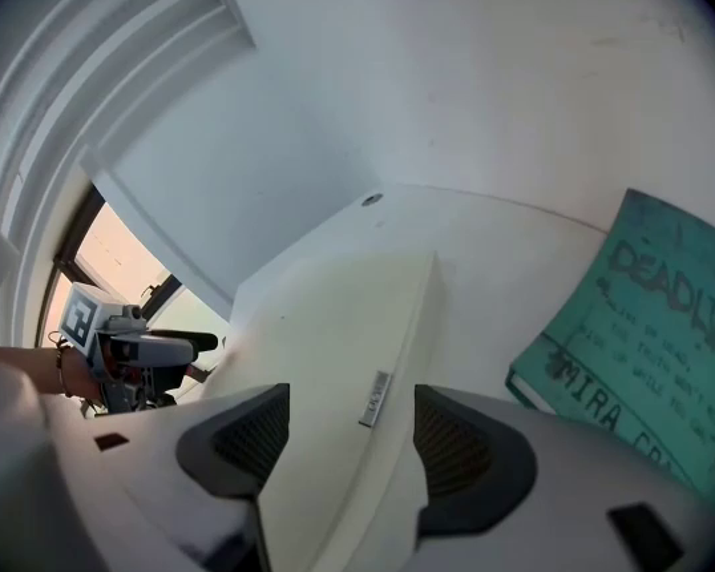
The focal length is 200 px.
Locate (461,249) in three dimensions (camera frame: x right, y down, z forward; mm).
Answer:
(153, -53, 276)

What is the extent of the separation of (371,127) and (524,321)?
57.2cm

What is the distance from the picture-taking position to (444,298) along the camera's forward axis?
0.789ft

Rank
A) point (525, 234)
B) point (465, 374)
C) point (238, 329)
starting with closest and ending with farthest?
point (465, 374) → point (525, 234) → point (238, 329)

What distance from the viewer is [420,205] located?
41.5 cm

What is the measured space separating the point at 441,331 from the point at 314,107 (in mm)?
889

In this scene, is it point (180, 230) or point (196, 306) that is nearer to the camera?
point (180, 230)

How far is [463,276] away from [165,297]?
5.890 ft

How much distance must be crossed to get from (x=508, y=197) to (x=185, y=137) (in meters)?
1.249

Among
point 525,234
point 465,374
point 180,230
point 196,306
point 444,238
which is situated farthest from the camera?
point 196,306

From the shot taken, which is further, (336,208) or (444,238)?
(336,208)

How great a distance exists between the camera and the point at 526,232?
9.12 inches

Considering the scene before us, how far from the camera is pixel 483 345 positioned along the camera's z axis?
0.592 ft

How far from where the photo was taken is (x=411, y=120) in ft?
1.133

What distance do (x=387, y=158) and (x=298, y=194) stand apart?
62.8 cm

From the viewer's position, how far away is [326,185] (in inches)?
40.30

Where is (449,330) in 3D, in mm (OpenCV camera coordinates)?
(102, 49, 211)

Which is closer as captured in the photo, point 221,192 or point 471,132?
point 471,132

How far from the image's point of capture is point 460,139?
0.288m

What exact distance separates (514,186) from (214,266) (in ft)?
4.221

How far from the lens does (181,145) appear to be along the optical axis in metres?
0.636

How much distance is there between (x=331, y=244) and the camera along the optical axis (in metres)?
0.495

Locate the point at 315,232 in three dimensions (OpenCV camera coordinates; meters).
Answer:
(-0.134, -0.174, 0.625)
